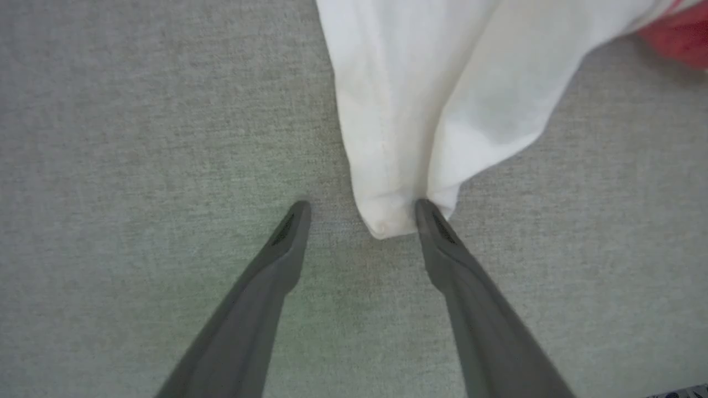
[request] Which is more close to camera, the garment near (442,99) or the surface at (488,299)? Reply in plain English.
[reply] Looking at the garment near (442,99) and the surface at (488,299), the camera sits closer to the surface at (488,299).
[request] Can you tell how far the surface at (129,200) is from the camera? Reply in plain English.
[reply] The estimated depth of the surface at (129,200) from the camera is 9.7 centimeters.
[request] Depth to the surface at (363,38), please. Reply in plain English.
[reply] From the lens, the surface at (363,38) is about 8.5 centimeters away.
